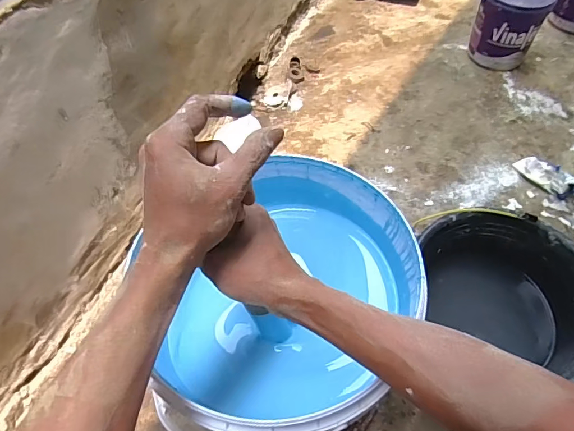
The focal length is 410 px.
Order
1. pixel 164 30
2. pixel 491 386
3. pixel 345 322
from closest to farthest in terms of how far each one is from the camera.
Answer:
pixel 491 386 → pixel 345 322 → pixel 164 30

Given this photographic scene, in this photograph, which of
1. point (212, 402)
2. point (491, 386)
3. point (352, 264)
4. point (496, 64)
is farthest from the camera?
point (496, 64)

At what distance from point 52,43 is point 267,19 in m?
0.67

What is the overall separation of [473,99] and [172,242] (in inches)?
40.84

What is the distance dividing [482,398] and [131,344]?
9.32 inches

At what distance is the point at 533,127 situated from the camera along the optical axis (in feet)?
3.39

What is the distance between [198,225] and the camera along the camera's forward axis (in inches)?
11.69

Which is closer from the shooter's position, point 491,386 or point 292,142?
point 491,386

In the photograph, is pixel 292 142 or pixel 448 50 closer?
pixel 292 142

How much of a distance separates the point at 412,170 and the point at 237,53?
0.50 metres

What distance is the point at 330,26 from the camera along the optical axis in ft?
4.31

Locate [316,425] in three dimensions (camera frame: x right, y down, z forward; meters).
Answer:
(0.028, 0.185, 0.354)

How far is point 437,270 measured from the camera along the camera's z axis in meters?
0.73

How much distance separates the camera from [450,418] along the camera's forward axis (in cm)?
28.0

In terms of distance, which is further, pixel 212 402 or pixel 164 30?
pixel 164 30

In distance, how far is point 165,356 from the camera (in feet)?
1.60

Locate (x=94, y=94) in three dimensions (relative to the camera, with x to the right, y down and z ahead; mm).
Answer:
(-294, -187, 682)

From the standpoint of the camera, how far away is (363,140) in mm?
1034

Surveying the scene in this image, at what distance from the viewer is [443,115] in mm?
1065

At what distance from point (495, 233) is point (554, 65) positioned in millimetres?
777

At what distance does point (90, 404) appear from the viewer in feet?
0.85

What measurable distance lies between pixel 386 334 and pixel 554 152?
3.041 ft

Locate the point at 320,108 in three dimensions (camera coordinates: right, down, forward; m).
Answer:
(0.094, -0.283, 1.107)
